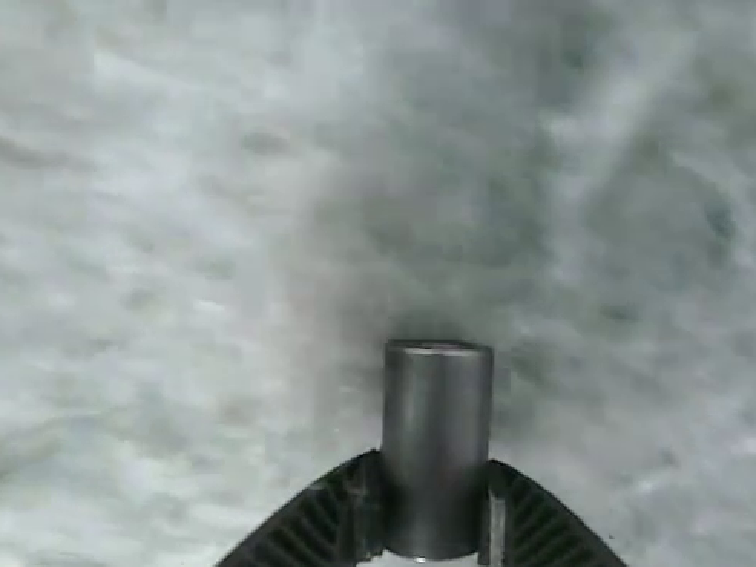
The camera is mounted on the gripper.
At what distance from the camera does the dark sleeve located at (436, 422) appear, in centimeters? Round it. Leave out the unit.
11
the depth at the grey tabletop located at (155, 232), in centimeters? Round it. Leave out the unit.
12
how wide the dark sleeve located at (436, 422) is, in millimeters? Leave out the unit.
18
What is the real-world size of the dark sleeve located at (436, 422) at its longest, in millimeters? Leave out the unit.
36
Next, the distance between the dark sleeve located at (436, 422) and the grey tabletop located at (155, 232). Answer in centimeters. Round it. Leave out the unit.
6
